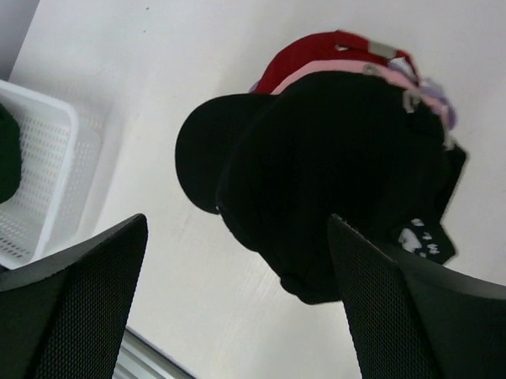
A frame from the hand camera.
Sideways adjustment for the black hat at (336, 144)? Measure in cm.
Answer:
The lateral shift required before the jaws line up with the black hat at (336, 144) is 6.5 cm right.
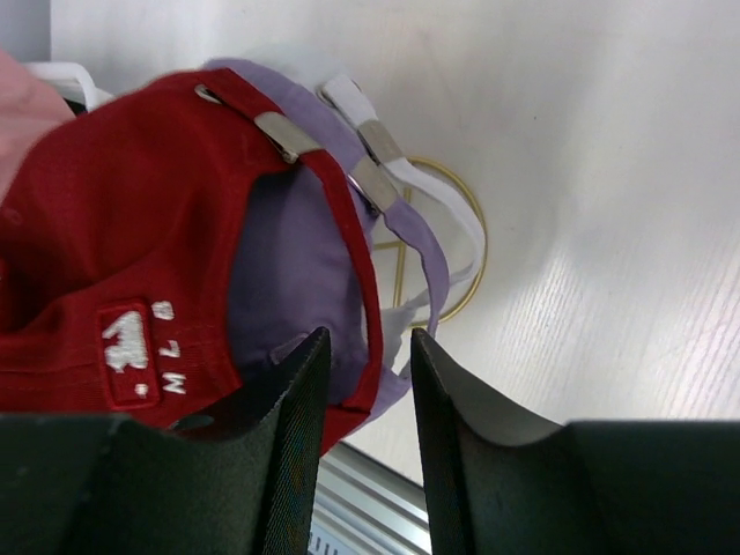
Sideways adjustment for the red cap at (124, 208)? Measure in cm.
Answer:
The lateral shift required before the jaws line up with the red cap at (124, 208) is 8.4 cm left.
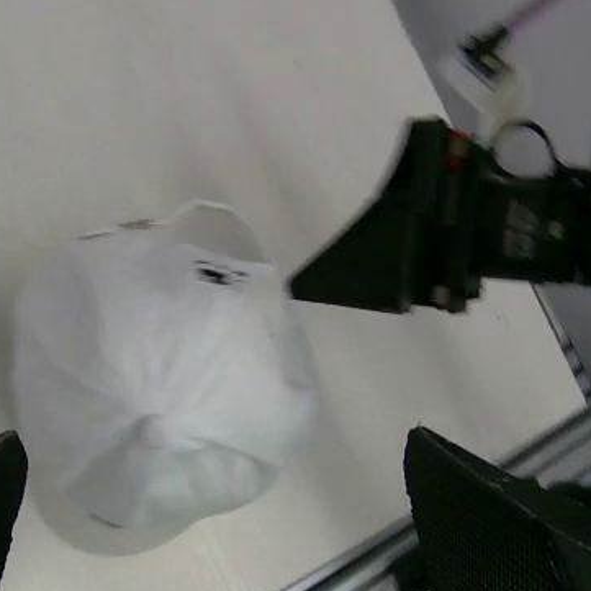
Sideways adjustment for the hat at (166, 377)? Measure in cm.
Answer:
The lateral shift required before the jaws line up with the hat at (166, 377) is 2.3 cm left.
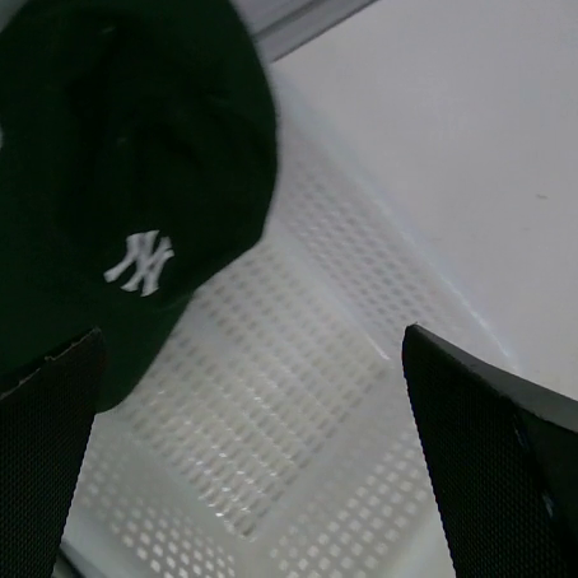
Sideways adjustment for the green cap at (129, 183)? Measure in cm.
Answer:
The lateral shift required before the jaws line up with the green cap at (129, 183) is 6.4 cm left.
